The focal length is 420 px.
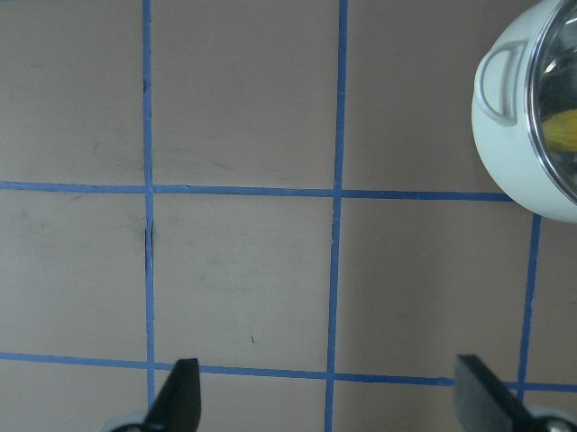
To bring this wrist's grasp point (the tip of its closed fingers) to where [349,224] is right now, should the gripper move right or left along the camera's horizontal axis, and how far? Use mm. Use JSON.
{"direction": "right", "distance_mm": 58}

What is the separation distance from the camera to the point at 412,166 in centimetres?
49.8

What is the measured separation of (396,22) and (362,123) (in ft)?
0.397

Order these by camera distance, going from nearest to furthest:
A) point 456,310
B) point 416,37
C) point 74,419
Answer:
point 416,37
point 456,310
point 74,419

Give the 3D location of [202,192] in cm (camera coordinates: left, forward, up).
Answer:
(11.3, 52.2, 2.9)

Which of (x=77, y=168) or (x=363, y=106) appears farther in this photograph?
(x=77, y=168)

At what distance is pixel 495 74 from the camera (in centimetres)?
38.5

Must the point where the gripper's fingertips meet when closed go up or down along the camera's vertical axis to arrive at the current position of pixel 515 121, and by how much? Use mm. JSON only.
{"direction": "up", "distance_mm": 142}

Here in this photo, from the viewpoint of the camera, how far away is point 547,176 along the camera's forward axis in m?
0.364

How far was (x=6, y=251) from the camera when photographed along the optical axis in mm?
551

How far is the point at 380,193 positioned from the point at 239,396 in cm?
32.1

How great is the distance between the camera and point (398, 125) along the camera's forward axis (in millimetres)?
494

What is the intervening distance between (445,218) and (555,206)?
0.128 m

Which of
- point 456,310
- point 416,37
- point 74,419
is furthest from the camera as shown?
point 74,419

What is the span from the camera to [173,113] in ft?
1.685

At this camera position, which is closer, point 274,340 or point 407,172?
point 407,172

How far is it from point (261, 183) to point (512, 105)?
0.282 meters

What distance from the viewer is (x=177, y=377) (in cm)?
13.0

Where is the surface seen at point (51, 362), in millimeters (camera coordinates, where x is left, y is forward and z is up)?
(327, 564, -200)

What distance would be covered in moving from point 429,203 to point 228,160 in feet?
0.820

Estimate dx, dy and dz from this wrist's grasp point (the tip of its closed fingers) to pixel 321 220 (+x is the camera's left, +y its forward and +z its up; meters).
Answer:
(-0.024, 0.354, 0.052)

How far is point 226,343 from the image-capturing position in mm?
541

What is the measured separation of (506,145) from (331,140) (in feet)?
0.625

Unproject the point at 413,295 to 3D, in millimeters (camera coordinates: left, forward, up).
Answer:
(-149, 515, -99)

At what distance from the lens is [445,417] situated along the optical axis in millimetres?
529

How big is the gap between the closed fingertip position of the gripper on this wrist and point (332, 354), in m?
0.392
